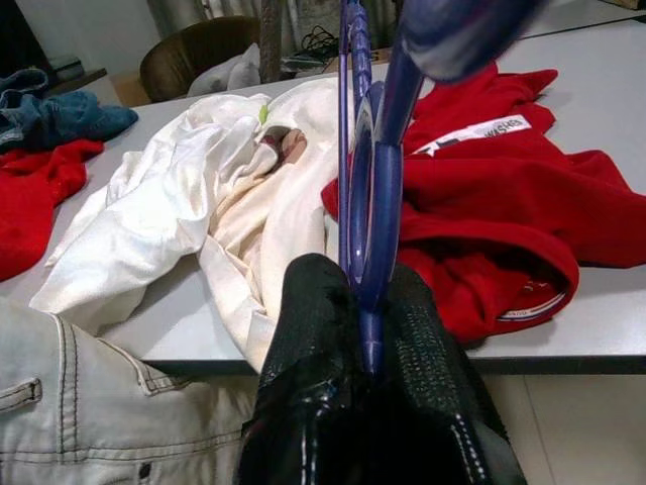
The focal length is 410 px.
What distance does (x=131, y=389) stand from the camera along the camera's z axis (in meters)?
0.245

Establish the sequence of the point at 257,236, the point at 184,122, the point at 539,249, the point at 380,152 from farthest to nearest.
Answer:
the point at 184,122 > the point at 257,236 > the point at 539,249 > the point at 380,152

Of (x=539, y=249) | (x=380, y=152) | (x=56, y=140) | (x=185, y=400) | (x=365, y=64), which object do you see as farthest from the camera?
(x=56, y=140)

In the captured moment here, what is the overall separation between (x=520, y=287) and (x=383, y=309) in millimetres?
188

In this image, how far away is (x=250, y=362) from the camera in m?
0.238

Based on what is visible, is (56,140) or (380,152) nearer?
(380,152)

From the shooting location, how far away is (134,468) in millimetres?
237

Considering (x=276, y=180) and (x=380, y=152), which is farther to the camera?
(x=276, y=180)

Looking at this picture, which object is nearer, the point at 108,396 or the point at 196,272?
the point at 108,396

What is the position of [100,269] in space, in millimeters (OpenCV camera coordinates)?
(-158, 23, 289)

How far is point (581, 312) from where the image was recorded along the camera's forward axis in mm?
233

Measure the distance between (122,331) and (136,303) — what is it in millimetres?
23

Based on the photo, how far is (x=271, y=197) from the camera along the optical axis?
1.227 ft

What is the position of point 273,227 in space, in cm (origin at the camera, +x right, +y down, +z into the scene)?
(-3.8, -0.7, 31.9)

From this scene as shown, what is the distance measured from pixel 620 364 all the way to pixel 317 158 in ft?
0.947

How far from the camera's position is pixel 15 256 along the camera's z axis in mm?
418

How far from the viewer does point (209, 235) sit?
1.118ft

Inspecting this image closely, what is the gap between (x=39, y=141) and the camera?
25.68 inches

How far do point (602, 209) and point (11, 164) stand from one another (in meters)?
0.719

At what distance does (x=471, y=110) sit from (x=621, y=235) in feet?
0.776

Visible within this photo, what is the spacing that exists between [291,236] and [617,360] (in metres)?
0.207

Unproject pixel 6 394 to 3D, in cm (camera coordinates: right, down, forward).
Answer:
(-15.5, 7.8, 19.9)

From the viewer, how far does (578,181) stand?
0.755ft
